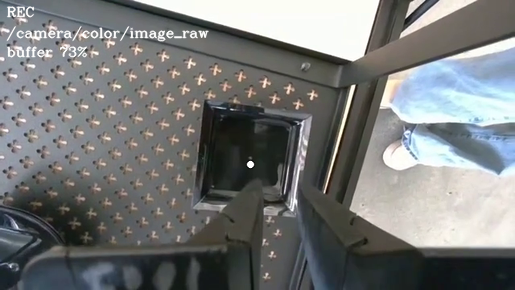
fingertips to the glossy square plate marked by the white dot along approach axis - 2.4 in.
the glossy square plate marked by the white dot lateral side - Left.
